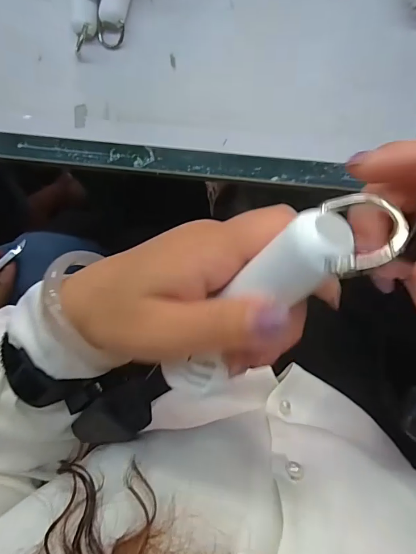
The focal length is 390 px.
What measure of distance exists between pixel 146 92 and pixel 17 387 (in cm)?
27.7

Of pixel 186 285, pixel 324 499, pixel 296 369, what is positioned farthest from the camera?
pixel 296 369

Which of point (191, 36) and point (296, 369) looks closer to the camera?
point (296, 369)

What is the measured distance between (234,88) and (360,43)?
0.117 m

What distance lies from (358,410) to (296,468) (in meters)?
0.114

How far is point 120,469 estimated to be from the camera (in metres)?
0.213

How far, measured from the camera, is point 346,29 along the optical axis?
33.7cm

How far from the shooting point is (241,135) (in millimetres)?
347

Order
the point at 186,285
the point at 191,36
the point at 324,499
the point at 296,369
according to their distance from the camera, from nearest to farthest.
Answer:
1. the point at 186,285
2. the point at 324,499
3. the point at 296,369
4. the point at 191,36

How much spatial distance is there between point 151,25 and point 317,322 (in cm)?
32.1

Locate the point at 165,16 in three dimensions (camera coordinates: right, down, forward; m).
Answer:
(-0.041, -0.250, 0.353)

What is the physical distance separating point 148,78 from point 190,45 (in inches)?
1.96

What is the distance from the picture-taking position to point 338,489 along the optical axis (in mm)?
227

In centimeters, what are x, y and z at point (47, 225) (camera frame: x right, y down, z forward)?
(-42.5, -14.0, 101.1)

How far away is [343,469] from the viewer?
236 millimetres

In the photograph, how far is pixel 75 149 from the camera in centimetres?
36.7

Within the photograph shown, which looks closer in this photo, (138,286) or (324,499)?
(138,286)

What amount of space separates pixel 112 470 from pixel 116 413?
28mm

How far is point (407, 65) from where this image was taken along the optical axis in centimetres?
32.8

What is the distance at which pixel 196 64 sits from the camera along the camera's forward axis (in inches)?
13.92

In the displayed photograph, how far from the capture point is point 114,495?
20.4 cm

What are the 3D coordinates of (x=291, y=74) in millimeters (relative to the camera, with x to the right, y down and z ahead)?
(76, -188, 346)

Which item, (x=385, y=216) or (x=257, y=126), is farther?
(x=257, y=126)
